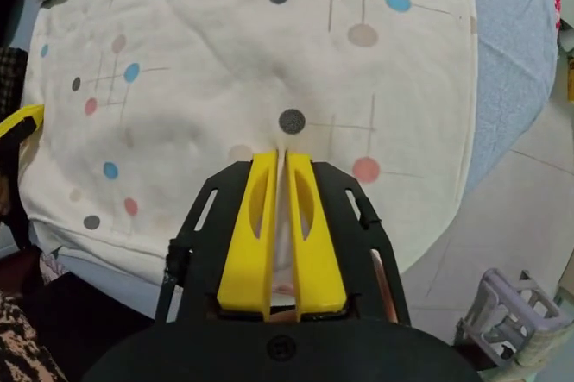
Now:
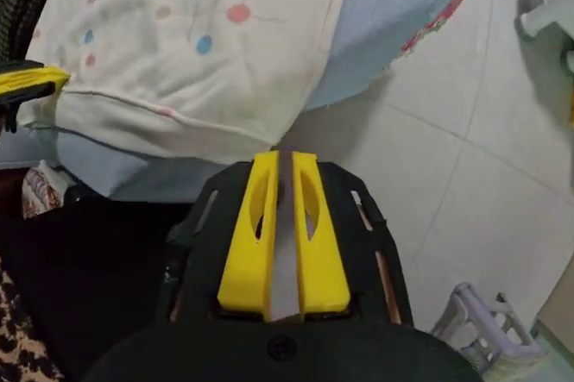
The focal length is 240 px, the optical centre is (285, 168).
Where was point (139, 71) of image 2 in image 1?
hidden
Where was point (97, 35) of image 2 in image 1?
[124, 168]
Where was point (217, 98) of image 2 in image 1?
hidden
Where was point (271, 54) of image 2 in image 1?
[410, 217]
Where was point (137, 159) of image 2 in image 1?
hidden
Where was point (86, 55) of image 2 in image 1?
[117, 194]
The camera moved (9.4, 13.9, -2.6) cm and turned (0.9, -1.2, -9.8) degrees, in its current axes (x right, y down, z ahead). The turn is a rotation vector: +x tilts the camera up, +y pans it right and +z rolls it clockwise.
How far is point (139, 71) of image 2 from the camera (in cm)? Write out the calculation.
Match in image 1: hidden, so can't triangulate
Estimated depth ≈ 19.8 cm
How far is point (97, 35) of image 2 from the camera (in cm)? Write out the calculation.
Match in image 1: (124, 168)
Lens distortion: too large to triangulate
Estimated depth ≈ 21.2 cm
